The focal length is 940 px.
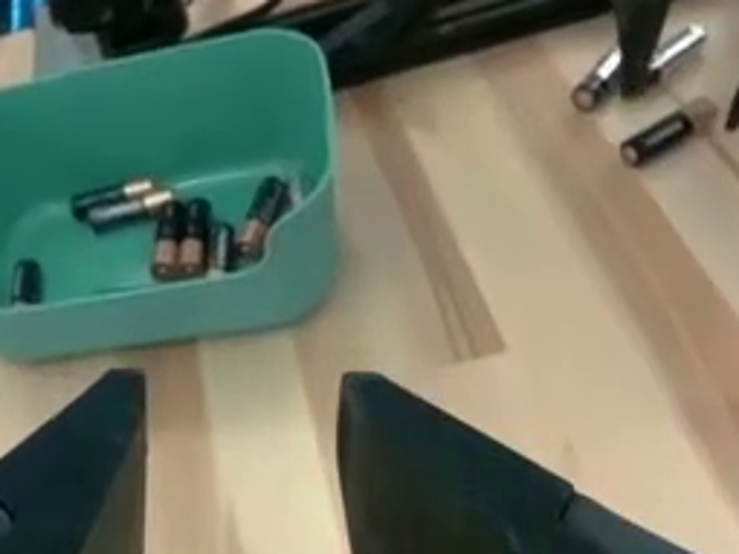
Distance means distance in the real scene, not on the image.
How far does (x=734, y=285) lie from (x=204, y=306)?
221 millimetres

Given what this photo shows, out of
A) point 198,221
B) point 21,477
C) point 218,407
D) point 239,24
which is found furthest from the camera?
point 239,24

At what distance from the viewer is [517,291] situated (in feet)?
1.45

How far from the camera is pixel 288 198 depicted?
0.49 meters

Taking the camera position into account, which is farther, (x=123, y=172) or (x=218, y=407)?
(x=123, y=172)

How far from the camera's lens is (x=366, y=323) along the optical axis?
1.433 feet

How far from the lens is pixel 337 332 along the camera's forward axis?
43.6 centimetres

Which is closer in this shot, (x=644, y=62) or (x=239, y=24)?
(x=644, y=62)

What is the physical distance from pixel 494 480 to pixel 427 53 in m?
0.51

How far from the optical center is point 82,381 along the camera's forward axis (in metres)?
0.43

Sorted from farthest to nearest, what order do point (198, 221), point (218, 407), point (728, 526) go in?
point (198, 221), point (218, 407), point (728, 526)

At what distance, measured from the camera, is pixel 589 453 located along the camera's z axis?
38.0cm

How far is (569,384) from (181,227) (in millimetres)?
203

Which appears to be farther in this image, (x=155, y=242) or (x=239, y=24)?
(x=239, y=24)

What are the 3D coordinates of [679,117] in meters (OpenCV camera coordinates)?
(0.145, -0.077, 0.491)

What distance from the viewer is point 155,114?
48.8 centimetres

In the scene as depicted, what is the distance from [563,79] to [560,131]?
0.147 ft

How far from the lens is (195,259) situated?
0.46 m

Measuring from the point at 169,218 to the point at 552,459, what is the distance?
222mm

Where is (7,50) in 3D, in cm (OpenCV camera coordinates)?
(-26.7, -16.8, 65.6)

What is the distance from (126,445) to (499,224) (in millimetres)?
400

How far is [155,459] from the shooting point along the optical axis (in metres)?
0.40

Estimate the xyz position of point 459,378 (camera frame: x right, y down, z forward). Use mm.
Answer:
(35, 42, 411)
